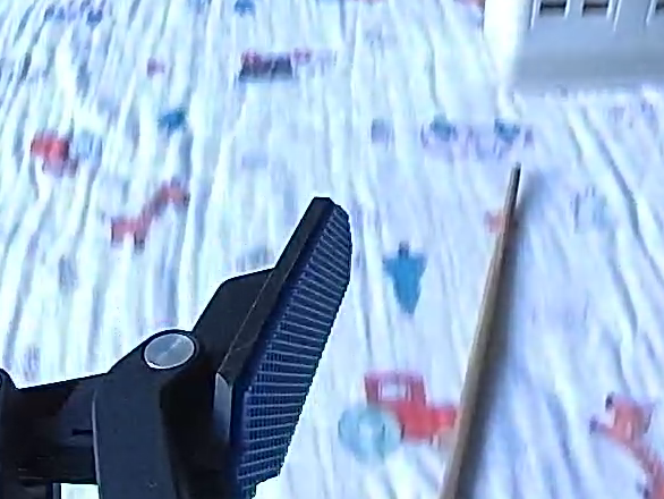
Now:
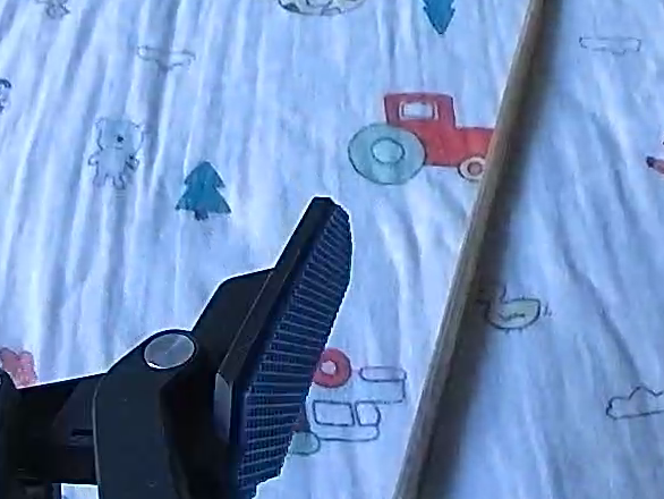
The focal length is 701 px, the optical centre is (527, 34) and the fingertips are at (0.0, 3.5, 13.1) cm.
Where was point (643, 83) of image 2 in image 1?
[587, 351]
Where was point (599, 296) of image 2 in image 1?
out of view
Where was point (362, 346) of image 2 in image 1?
out of view
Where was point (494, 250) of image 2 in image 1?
out of view
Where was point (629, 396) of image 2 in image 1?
out of view
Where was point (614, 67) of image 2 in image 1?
[563, 338]
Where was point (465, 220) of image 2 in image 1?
[437, 489]
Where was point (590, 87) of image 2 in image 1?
[541, 360]
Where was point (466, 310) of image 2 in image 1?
out of view
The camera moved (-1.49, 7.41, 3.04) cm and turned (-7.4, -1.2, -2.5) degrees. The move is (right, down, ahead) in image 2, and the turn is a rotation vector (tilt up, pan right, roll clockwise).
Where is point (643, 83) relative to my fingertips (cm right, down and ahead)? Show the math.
In image 1: (587, 351)
Lens distortion: too large to triangulate
Depth by eye ~ 23.6 cm
Right of the camera = (x - centre x) * depth / focal length = (643 - 527) * 23.6 / 701 = 3.9 cm
Down from the camera = (y - centre y) * depth / focal length = (83 - 34) * 23.6 / 701 = 1.6 cm
From the fingertips = (right, down, depth) - fingertips = (3.9, 1.6, 23.6) - (0.0, 3.5, 13.1) = (3.9, -1.9, 10.5) cm
Between the fingers? no
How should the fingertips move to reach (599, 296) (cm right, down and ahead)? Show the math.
In image 1: out of view, so can't triangulate
Depth by eye ~ 17.8 cm
Right of the camera ~ 1.9 cm
Down from the camera ~ 7.0 cm
From the fingertips = (right, down, depth) - fingertips = (1.9, 7.0, 17.8) - (0.0, 3.5, 13.1) = (1.9, 3.5, 4.7) cm
Between the fingers? no
